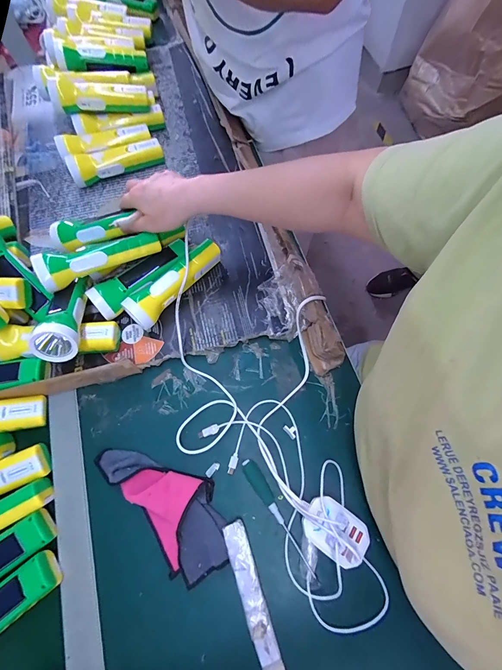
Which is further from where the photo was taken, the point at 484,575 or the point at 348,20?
the point at 348,20

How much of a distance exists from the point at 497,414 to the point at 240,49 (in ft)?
1.959

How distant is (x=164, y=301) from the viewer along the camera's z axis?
45.1 cm

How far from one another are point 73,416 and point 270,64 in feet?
1.997

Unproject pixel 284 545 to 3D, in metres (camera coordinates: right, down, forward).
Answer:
(0.040, 0.254, 0.376)

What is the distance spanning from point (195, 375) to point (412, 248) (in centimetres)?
31.8

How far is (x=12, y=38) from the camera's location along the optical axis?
0.682 meters

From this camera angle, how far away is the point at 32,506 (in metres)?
0.376

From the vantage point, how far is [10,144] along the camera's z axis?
62.6 cm

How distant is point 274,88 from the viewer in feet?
1.669

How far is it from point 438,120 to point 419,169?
1698mm

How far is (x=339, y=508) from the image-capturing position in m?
0.364

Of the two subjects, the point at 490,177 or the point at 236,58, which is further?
the point at 236,58

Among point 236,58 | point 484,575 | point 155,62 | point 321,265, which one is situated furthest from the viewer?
point 321,265

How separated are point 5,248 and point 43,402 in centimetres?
23.3

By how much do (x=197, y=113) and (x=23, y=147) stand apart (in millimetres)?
361

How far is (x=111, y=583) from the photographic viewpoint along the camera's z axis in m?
0.368

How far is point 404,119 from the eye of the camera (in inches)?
62.88

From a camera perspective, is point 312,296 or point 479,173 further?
point 312,296

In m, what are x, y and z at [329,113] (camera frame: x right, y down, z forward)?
(0.143, -0.402, 0.565)

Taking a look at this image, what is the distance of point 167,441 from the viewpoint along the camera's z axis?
1.385 ft

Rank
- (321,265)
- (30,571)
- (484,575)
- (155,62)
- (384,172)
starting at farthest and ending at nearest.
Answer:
(321,265), (155,62), (30,571), (384,172), (484,575)

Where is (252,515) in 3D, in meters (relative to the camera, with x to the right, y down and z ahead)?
(0.002, 0.225, 0.389)
